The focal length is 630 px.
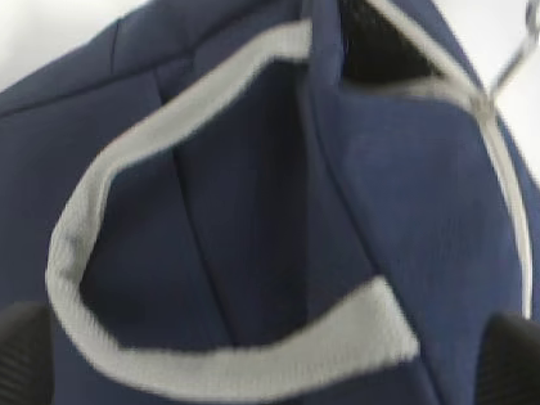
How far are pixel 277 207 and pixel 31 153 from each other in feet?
0.371

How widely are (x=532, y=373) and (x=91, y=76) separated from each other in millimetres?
200

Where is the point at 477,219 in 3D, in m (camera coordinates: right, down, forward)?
(0.064, 0.005, 0.197)

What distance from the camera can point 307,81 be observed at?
7.89 inches

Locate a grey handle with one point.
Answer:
(223, 368)

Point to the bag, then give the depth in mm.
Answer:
(274, 292), 211 mm

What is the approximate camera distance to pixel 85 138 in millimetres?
246

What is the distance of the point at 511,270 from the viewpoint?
19.7 centimetres

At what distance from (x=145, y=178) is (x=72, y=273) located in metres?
0.046

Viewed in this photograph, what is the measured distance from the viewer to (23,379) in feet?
0.345

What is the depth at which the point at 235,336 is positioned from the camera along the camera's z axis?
0.216m

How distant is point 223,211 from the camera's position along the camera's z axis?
219 millimetres

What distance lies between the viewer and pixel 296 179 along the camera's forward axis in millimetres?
206

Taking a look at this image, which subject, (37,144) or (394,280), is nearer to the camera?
(394,280)

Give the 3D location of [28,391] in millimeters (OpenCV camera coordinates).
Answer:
(-41, 32, 108)

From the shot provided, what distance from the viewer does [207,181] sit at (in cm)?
22.1
